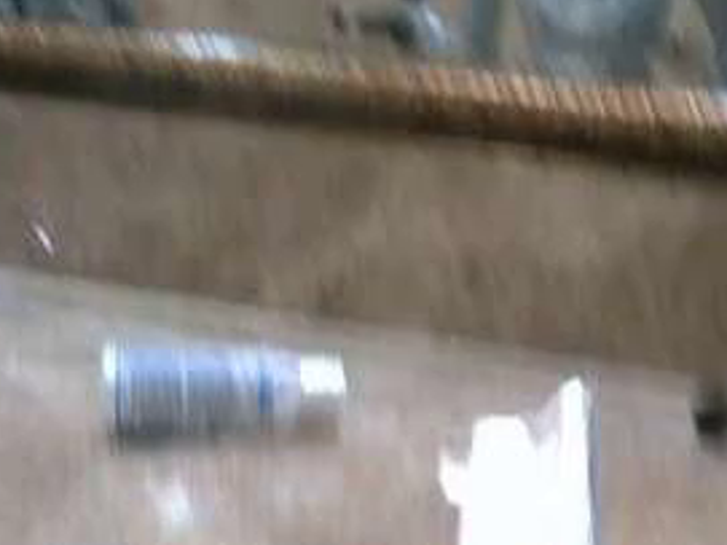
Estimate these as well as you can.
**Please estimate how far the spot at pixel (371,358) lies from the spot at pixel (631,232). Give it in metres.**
0.225 metres

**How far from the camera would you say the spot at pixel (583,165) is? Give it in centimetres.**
70.4 centimetres

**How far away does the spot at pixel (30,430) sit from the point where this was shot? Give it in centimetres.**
57.0 centimetres

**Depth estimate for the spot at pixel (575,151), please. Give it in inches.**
27.7 inches

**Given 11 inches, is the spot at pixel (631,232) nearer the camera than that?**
no

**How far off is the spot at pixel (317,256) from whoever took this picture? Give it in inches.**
31.4 inches

